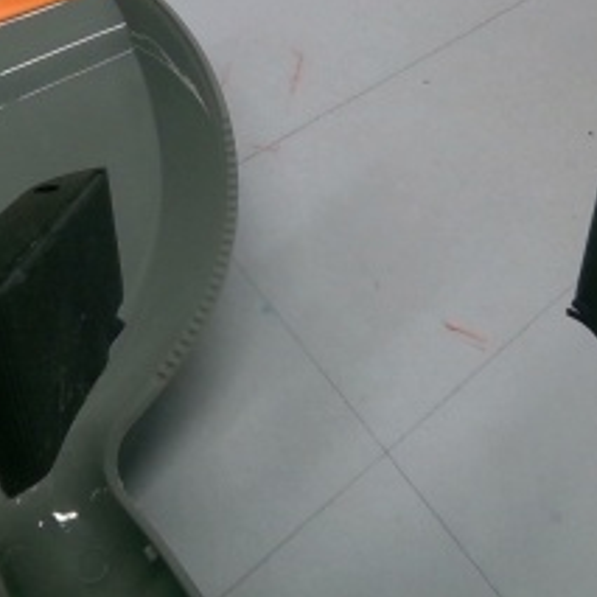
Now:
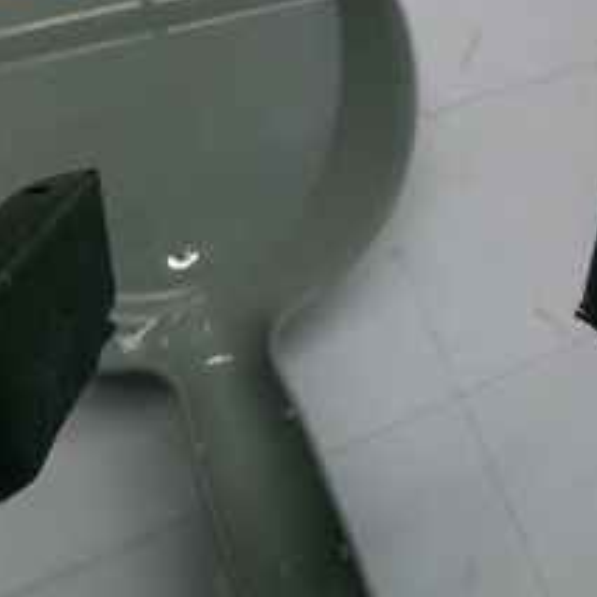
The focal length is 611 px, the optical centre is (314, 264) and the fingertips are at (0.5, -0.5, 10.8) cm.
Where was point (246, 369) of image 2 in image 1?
[93, 516]
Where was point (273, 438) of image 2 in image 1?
[145, 590]
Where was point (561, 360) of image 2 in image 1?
[490, 375]
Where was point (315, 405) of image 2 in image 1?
[209, 521]
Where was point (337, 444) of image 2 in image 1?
[252, 560]
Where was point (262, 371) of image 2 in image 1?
[112, 512]
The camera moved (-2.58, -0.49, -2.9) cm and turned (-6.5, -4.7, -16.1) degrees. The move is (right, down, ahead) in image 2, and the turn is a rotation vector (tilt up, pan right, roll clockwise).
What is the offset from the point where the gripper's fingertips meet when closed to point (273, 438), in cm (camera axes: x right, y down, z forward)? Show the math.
Match in image 1: (145, 590)
Lens distortion: small
With the camera's turn undone = (145, 590) rotated by (6.5, 4.7, 16.1) degrees = (136, 453)
Shift in x = 136 - 273 = -137 px
Pixels from centre = 136 - 314 = -178 px
Depth = (focal length × move right - pixels from centre × move ahead) / shift = (611 × (-2.58) - (-178) × (-2.9)) / (-137) = (-1576.38 - 516.2) / (-137) = -2092.58 / (-137) = 15.3 cm
Right of the camera = (x - centre x) × depth / focal length = (273 - 314) × 15.3 / 611 = -1.0 cm
Down from the camera = (y - centre y) × depth / focal length = (438 - 264) × 15.3 / 611 = 4.4 cm
From the fingertips = (right, down, depth) - fingertips = (-1.0, 4.4, 15.3) - (0.5, -0.5, 10.8) = (-1.5, 4.9, 4.5) cm
Would the fingertips close on that exact spot? no
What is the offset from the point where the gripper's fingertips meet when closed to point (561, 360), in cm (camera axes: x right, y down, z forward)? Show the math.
Match in image 1: (490, 375)
Lens distortion: small
With the camera's turn undone = (490, 375) rotated by (6.5, 4.7, 16.1) degrees = (513, 359)
Shift in x = 513 - 561 = -48 px
Pixels from centre = 513 - 314 = 199 px
Depth = (focal length × move right - pixels from centre × move ahead) / shift = (611 × (-2.58) - 199 × (-2.9)) / (-48) = (-1576.38 - (-577.1)) / (-48) = -999.28 / (-48) = 20.8 cm
Right of the camera = (x - centre x) × depth / focal length = (561 - 314) × 20.8 / 611 = 8.4 cm
Down from the camera = (y - centre y) × depth / focal length = (360 - 264) × 20.8 / 611 = 3.3 cm
From the fingertips = (right, down, depth) - fingertips = (8.4, 3.3, 20.8) - (0.5, -0.5, 10.8) = (7.9, 3.8, 10.0) cm
Would the fingertips close on that exact spot? no
